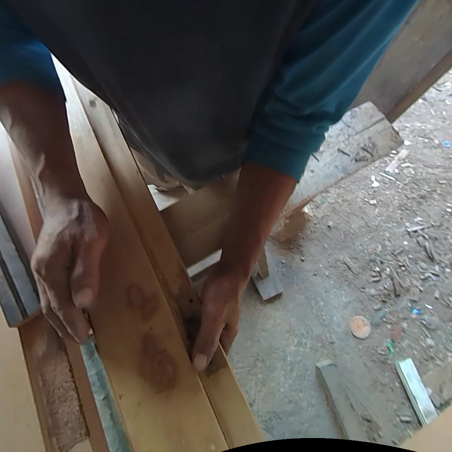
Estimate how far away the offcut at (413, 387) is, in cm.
106.4
